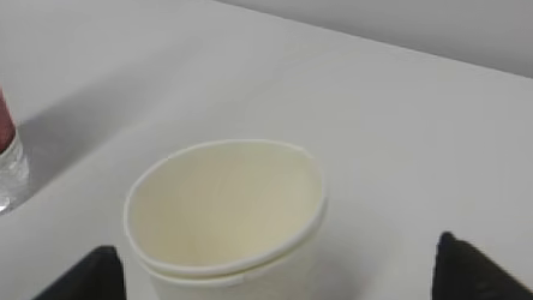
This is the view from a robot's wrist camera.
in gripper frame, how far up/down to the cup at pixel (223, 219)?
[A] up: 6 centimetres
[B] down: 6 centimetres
[B]

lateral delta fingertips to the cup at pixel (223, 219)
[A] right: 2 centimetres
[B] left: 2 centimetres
[B]

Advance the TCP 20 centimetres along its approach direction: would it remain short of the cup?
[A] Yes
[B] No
[B]

